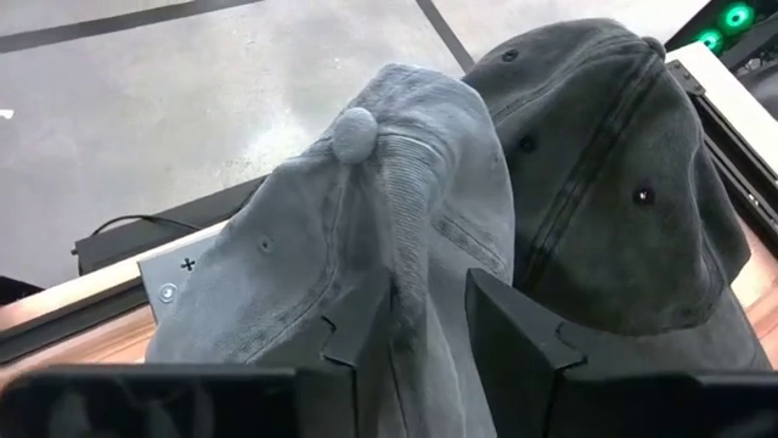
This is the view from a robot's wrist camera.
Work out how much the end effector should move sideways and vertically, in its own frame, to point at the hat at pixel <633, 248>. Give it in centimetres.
10.9 centimeters right, 2.3 centimeters down
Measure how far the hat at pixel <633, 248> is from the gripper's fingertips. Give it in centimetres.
13.8 centimeters
